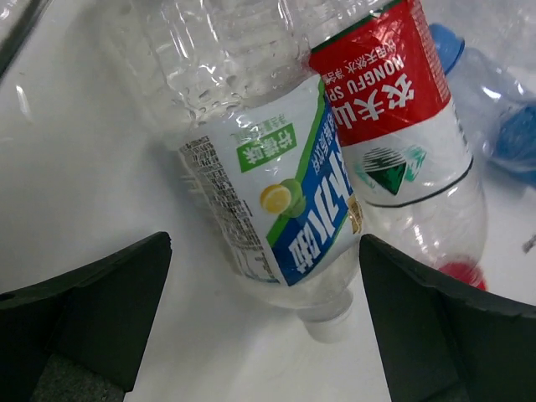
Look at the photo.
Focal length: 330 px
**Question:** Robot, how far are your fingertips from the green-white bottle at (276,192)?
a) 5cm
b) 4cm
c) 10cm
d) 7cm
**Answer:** b)

